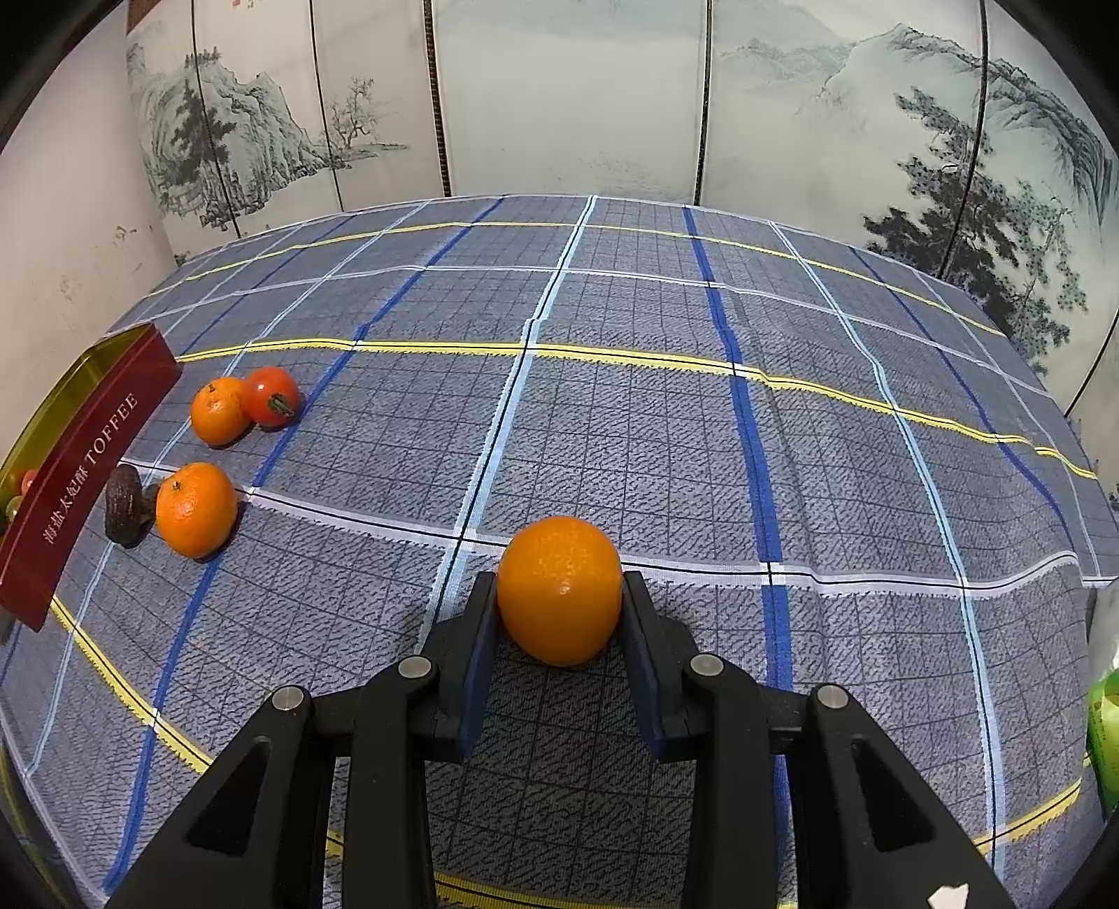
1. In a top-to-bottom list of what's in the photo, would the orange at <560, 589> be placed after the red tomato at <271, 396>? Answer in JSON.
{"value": "yes"}
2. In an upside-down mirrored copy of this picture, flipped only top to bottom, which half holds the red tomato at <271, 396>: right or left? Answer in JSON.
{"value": "left"}
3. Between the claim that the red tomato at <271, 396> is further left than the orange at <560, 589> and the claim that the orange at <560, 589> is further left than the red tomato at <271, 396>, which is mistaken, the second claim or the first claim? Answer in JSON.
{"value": "the second claim"}
